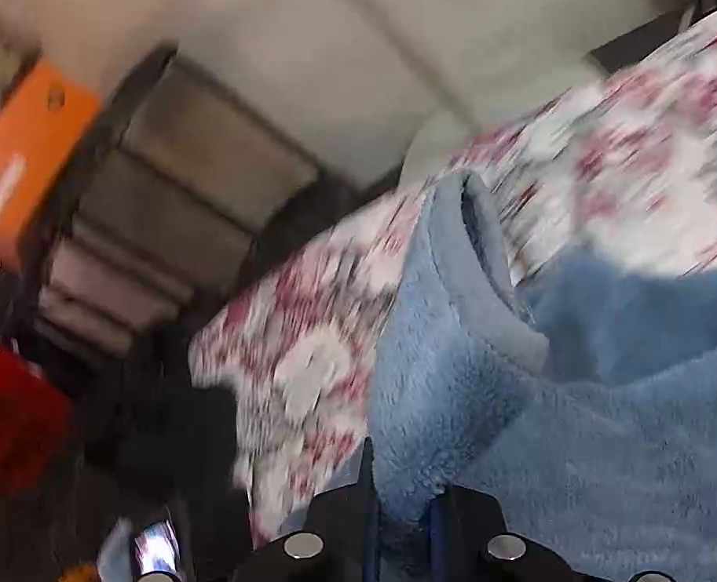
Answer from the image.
Query: how much behind point (542,190) is point (50,428)
Result: 41.3 centimetres behind.
Query: Depth reading at point (93,335)?
Result: The depth is 118.2 centimetres.
Query: Identify whichever of point (137,293) and point (317,576) lies farther from the camera.
Result: Point (137,293), I'd say.
Query: Is point (556,301) out past 10 centimetres from the camera?
Result: Yes.
Query: At what distance from the camera does point (467,58) appear?
Result: Looks like 73.9 centimetres.
